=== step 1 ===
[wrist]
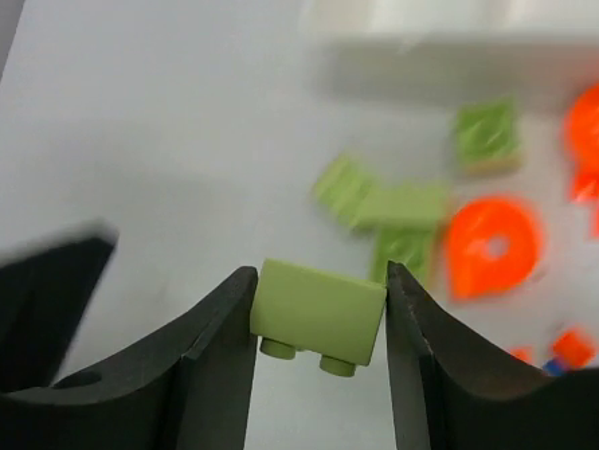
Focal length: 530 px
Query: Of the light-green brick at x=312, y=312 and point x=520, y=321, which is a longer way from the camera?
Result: point x=520, y=321
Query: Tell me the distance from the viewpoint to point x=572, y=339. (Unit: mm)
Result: 246 mm
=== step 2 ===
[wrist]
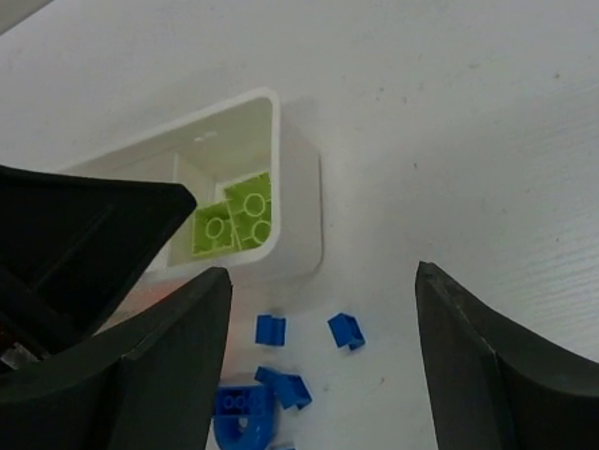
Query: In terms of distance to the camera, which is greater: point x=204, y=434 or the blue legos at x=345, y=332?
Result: the blue legos at x=345, y=332
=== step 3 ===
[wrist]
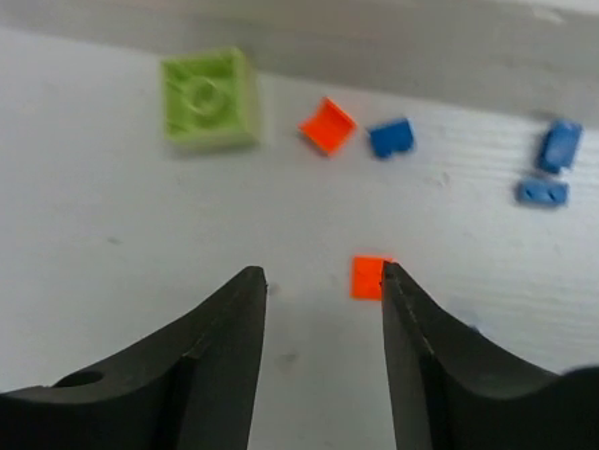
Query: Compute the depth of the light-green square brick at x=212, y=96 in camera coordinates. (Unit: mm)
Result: 198 mm
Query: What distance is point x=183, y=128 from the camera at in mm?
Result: 200 mm
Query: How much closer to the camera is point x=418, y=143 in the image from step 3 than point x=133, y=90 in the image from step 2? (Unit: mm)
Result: 263 mm
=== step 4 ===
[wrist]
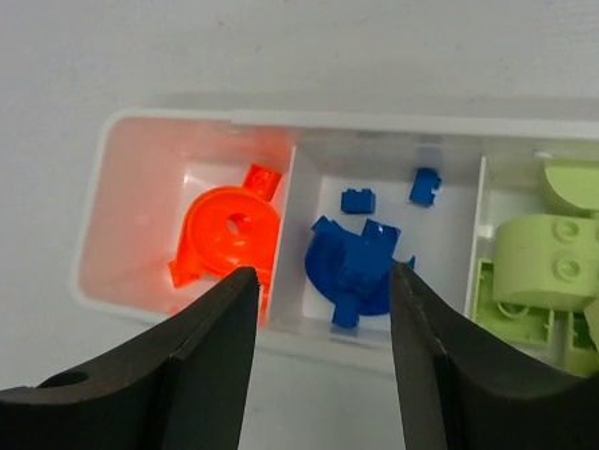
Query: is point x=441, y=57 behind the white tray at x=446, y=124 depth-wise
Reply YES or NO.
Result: YES
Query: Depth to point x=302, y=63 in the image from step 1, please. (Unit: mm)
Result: 365 mm
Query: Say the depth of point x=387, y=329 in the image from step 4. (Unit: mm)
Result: 252 mm
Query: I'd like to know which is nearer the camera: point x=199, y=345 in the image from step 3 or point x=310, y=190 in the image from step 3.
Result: point x=199, y=345 in the image from step 3
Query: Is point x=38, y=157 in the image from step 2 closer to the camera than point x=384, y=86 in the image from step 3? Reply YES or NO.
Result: NO
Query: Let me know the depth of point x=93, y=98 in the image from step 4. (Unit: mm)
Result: 361 mm
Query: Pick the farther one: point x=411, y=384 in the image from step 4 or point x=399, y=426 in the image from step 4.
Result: point x=399, y=426 in the image from step 4
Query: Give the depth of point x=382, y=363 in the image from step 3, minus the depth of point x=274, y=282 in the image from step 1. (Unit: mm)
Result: 72 mm
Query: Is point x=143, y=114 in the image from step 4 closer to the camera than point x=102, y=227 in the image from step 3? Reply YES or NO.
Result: NO
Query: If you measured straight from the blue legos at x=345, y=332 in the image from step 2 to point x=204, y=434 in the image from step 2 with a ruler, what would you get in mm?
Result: 155 mm
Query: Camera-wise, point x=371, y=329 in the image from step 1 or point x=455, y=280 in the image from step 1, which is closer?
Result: point x=371, y=329 in the image from step 1
